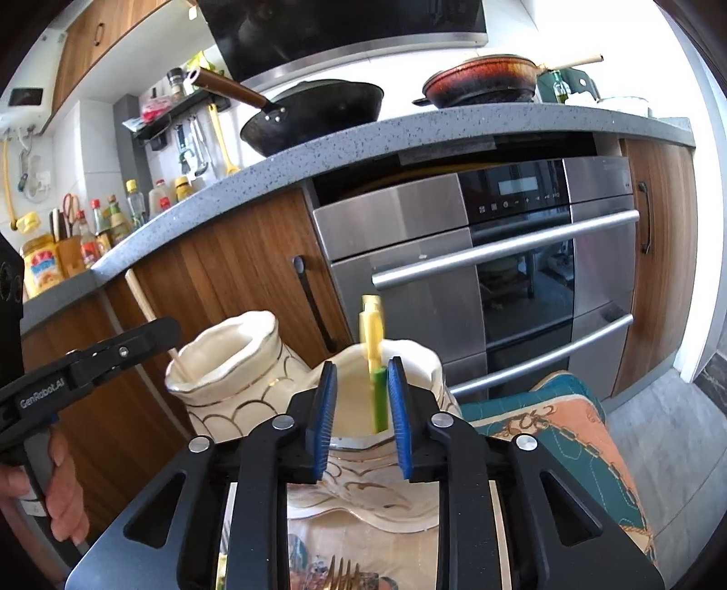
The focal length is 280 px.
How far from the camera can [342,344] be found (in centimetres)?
41.8

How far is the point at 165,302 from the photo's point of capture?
396 mm

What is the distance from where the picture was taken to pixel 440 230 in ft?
1.185

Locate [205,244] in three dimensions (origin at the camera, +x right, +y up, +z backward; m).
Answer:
(-0.235, 0.082, -0.363)

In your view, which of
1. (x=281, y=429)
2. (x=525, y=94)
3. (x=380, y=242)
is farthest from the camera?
(x=525, y=94)

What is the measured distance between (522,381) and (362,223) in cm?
38.1

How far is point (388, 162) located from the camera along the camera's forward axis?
421 mm

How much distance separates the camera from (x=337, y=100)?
46.1 centimetres

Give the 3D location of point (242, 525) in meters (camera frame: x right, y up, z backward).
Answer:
(-0.024, -0.045, -0.039)

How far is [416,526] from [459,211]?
1.168 ft

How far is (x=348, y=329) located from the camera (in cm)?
41.3

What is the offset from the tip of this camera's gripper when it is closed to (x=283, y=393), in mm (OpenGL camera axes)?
(-45, -15, -13)

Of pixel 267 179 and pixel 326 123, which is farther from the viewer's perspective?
pixel 326 123

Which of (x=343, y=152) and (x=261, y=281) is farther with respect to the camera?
(x=261, y=281)

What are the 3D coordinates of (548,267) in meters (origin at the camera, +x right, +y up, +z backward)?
(0.297, 0.052, -0.379)

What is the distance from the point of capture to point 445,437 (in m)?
0.069

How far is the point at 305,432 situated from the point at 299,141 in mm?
586

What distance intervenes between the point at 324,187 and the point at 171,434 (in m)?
0.608

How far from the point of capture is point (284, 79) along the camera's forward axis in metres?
0.695

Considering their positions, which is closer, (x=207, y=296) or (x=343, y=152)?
(x=343, y=152)

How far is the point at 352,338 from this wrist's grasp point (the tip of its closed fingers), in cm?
28.9

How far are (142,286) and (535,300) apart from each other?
2.230 feet

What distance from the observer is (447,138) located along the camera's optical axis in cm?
29.1

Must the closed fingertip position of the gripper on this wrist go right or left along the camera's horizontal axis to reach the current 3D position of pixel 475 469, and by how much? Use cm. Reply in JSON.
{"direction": "right", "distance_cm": 2.6}

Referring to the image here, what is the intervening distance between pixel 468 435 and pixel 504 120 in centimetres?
37.6

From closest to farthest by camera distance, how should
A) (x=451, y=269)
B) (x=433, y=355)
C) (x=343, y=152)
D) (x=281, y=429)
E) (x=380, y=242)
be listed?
(x=281, y=429) → (x=433, y=355) → (x=343, y=152) → (x=451, y=269) → (x=380, y=242)

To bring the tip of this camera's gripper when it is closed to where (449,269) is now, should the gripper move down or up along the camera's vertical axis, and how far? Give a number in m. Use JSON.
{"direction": "up", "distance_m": 0.074}
